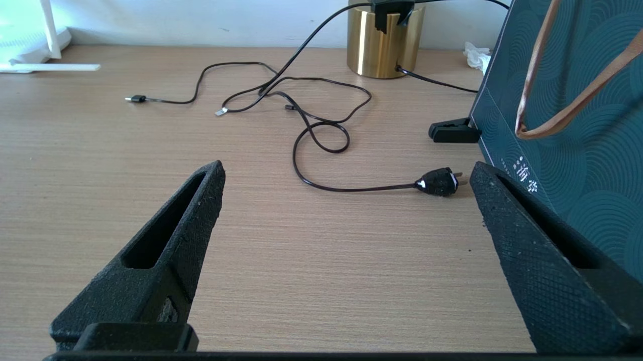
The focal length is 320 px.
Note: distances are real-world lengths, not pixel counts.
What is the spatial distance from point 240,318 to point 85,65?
1.708 ft

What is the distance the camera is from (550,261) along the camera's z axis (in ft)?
0.263

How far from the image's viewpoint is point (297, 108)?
47.0cm

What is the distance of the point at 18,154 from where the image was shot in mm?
424

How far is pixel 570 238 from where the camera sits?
82 millimetres

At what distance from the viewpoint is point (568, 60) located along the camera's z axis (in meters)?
0.262

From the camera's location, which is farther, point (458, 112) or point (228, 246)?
point (458, 112)

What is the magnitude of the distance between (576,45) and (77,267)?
1.578ft

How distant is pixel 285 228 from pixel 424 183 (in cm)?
15.6

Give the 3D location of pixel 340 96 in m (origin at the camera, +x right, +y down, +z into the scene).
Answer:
(0.027, -0.134, 0.505)

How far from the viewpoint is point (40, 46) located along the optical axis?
567 millimetres

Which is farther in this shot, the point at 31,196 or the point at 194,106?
the point at 194,106

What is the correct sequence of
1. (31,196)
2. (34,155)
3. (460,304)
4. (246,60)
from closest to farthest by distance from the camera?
(460,304) → (31,196) → (34,155) → (246,60)

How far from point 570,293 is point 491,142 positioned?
363mm

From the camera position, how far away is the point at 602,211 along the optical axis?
233 millimetres

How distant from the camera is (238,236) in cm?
33.0

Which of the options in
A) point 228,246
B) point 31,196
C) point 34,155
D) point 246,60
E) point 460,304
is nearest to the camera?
point 460,304

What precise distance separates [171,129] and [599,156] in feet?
1.552

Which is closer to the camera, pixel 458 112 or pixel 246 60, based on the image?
pixel 458 112

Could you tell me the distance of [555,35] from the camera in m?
0.276

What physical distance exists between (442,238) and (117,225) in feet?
1.116

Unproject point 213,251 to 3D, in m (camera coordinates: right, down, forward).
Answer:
(-0.108, 0.069, 0.317)

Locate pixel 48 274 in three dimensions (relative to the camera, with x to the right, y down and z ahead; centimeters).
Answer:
(-26.2, 8.9, 30.6)
